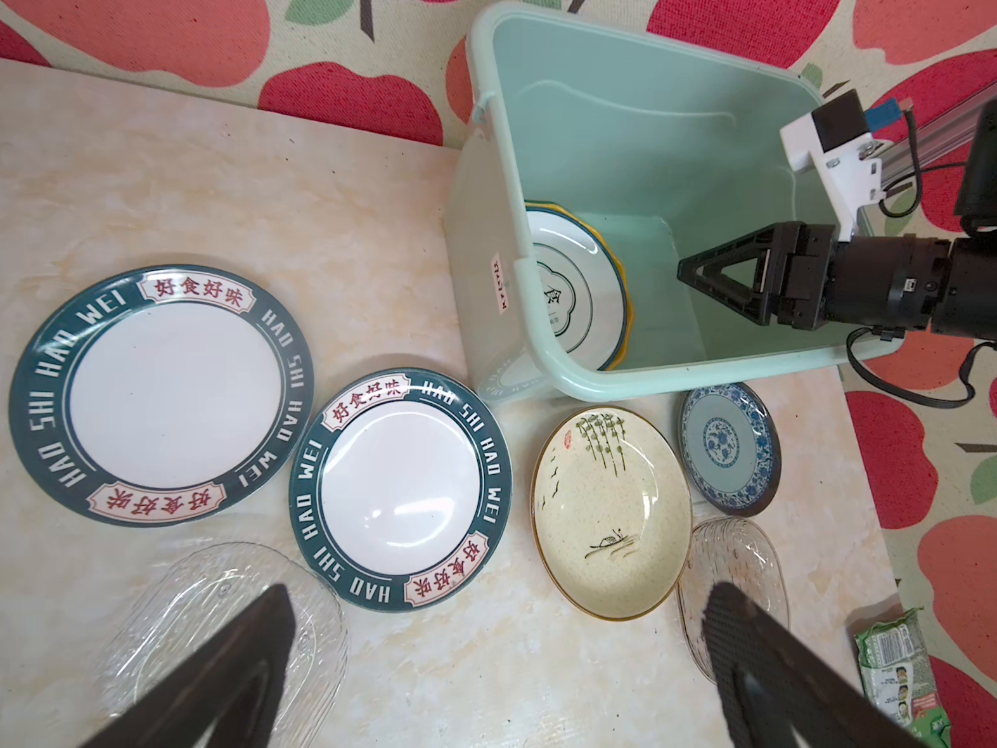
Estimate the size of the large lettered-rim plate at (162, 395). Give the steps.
Physical span ≈ 17.8 cm
Edges: (136, 270), (186, 520)
Span in pixels = √((186 - 136)² + (520 - 270)²) = 255 px
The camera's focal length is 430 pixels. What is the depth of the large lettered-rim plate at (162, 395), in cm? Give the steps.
Depth = focal length · physical span / span in pixels = 430 · 17.8 / 255 = 30.0 cm
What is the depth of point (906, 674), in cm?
49.1
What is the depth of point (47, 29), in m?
0.335
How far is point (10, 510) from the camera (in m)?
0.276
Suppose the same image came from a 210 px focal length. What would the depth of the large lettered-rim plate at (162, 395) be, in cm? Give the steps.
Depth = focal length · physical span / span in pixels = 210 · 17.8 / 255 = 14.7 cm
